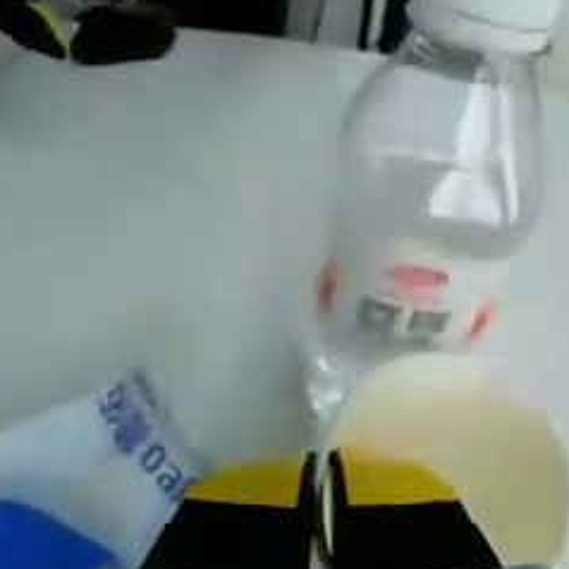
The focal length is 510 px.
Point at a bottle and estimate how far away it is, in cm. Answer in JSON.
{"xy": [436, 182], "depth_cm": 10.9}
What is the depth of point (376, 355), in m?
0.144
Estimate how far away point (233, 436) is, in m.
0.191
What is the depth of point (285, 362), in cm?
21.9
